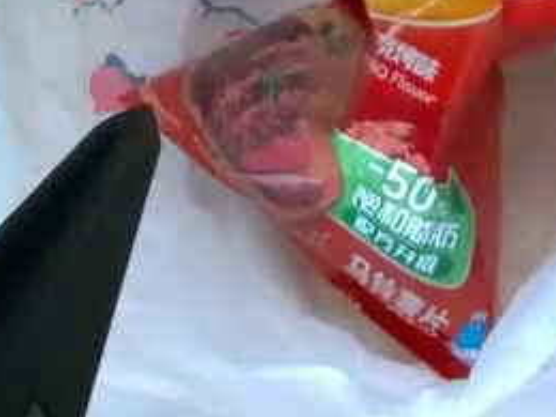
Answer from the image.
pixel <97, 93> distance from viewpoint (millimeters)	260
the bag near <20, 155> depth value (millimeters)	224
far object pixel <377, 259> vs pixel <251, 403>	pixel <377, 259>
